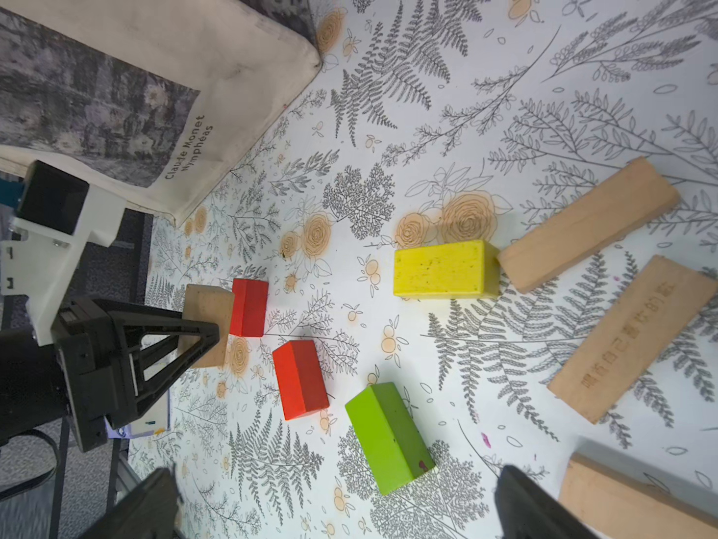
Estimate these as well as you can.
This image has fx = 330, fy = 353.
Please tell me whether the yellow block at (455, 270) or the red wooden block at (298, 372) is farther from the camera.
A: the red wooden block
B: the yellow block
A: the red wooden block

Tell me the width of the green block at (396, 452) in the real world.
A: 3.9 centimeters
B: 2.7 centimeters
A: 3.9 centimeters

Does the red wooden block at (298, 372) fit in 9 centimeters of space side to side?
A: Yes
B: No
A: Yes

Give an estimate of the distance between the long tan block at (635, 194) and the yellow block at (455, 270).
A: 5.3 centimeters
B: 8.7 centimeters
B: 8.7 centimeters

